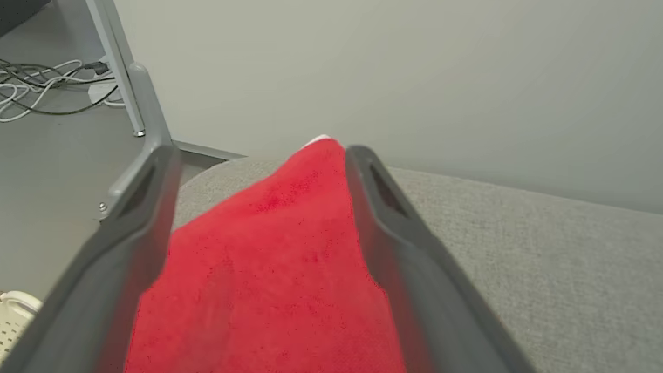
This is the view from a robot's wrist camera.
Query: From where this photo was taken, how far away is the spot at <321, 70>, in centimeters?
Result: ~58.0 cm
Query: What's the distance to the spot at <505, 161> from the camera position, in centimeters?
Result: ~58.1 cm
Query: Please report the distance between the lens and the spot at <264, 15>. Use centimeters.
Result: ~54.7 cm
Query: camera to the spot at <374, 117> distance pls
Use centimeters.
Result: ~60.4 cm
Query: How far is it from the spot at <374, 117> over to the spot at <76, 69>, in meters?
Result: ~1.022 m
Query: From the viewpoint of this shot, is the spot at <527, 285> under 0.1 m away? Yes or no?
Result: no
